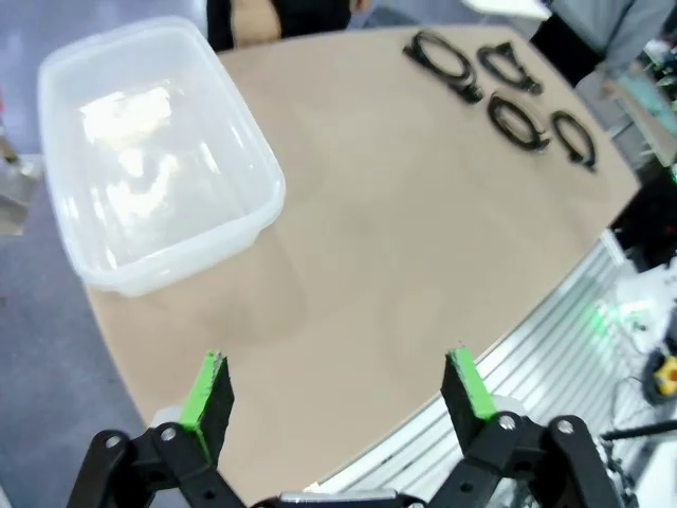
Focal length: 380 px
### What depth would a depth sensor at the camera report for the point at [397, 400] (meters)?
Its depth is about 0.418 meters.

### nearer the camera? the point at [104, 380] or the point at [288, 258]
Pretty sure it's the point at [288, 258].

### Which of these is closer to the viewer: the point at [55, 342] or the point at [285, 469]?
The point at [285, 469] is nearer the lens.

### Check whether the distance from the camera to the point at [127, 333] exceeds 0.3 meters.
Yes

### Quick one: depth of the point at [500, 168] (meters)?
It's roughly 0.624 meters from the lens.

